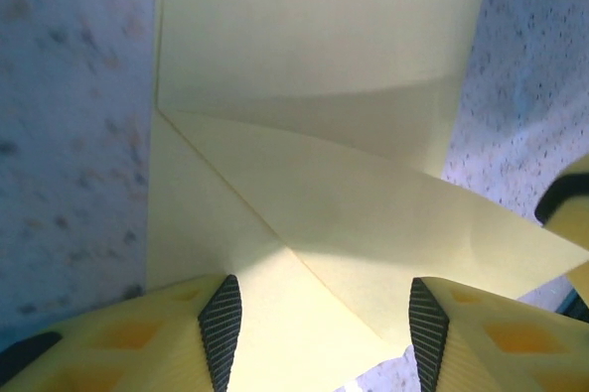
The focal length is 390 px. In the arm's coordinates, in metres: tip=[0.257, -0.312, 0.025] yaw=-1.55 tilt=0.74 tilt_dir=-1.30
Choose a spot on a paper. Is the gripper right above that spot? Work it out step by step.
Paper: pixel (318, 65)
Where the gripper would land: (286, 267)
Offset right in the picture ≈ 0.011 m
Offset up in the picture ≈ 0.053 m
Picture right, in the arm's axes = (cos(yaw), sin(yaw)) = (cos(-1.55), sin(-1.55)) = (0.021, -1.000)
Picture up, in the arm's axes = (-sin(yaw), cos(yaw)) = (1.000, 0.021)
Move = offset right · picture right + offset up · picture up = 0.011 · (0.021, -1.000) + 0.053 · (1.000, 0.021) = (0.053, -0.010) m
Target = tip + move = (0.257, -0.312) + (0.053, -0.010) = (0.310, -0.322) m
Length of the move = √(0.053² + (-0.010)²) = 0.054 m
Lined up (within 0.02 m)? 0.054 ≥ 0.02, so no
